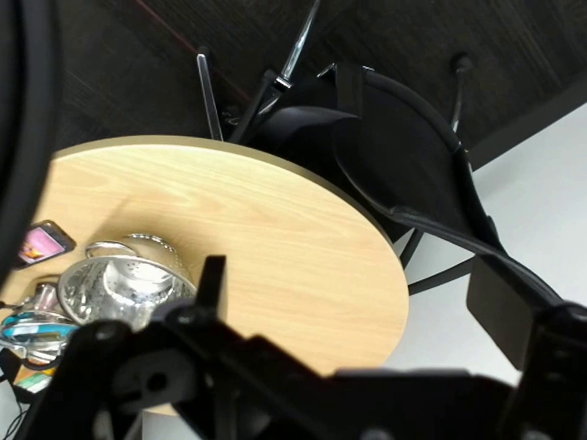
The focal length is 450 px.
The distance from the camera to the round wooden table located at column 295, row 244 comes out to 78.9 cm.
Of the two, the phone located at column 41, row 244 and the surface at column 84, row 81, the one nearest the camera is the phone located at column 41, row 244.
Of the pair the surface at column 107, row 41 and the steel colander located at column 123, row 287, the one farther out is the surface at column 107, row 41.
The distance from the camera to the surface at column 527, row 322 is 13.2 cm.
In this photo, of the surface at column 265, row 326 and the surface at column 540, row 205, the more distant one is the surface at column 540, row 205.
